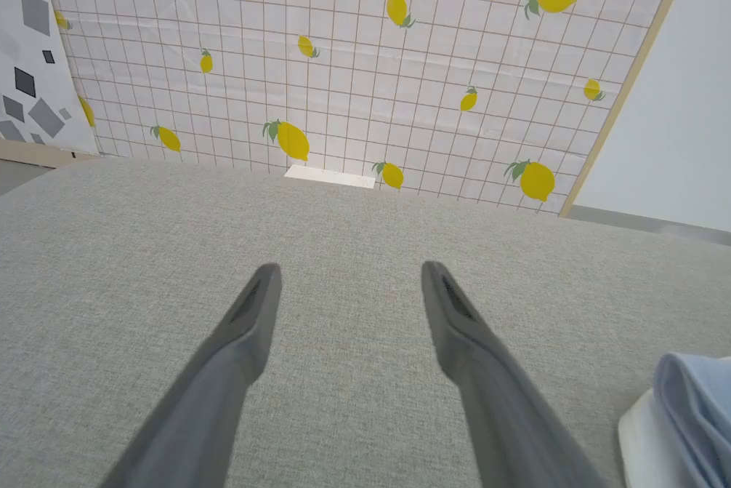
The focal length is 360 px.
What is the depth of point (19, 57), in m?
0.838
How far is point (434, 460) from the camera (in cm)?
16.9
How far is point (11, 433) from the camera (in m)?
0.163
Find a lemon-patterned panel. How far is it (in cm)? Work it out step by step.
Position in the image: (346, 86)
Edges: (90, 106), (615, 106)
Span in the image = 615 - 90 = 525 px
Real span ≈ 119.2 cm
Depth = focal length · real span / span in the image = 360 · 119.2 / 525 = 81.7 cm
